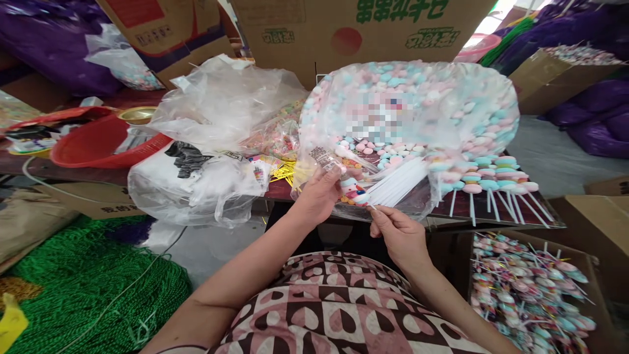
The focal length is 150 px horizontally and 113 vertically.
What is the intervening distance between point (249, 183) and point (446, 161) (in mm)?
447

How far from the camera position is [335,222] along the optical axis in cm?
96.5

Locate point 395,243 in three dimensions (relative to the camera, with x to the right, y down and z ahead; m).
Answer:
(0.121, 0.128, 0.224)

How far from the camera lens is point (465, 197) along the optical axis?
13.41 inches

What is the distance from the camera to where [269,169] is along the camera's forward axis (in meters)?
0.407

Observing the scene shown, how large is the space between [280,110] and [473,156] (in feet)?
1.759

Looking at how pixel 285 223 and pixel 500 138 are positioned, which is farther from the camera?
pixel 500 138

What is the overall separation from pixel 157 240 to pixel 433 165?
1.496 m

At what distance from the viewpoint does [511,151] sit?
39.9cm

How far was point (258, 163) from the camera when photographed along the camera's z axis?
1.376 feet

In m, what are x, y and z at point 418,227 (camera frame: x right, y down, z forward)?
(0.159, 0.099, 0.230)

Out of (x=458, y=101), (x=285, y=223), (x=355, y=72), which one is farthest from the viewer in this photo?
(x=355, y=72)

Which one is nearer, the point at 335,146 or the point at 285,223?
the point at 285,223

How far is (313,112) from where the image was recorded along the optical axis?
436 mm

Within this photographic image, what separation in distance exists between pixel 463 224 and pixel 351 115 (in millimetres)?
617

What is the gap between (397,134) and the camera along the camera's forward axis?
0.383m

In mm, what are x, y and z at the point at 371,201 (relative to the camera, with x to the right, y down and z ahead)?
(131, 71, 340)

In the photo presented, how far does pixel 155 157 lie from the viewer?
39.7 centimetres

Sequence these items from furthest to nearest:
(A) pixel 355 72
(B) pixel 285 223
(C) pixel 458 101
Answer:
1. (A) pixel 355 72
2. (C) pixel 458 101
3. (B) pixel 285 223

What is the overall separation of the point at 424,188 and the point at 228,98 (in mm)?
523

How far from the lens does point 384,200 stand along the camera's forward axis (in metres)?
0.336

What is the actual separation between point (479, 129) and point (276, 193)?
0.512m

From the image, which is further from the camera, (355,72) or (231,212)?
(355,72)
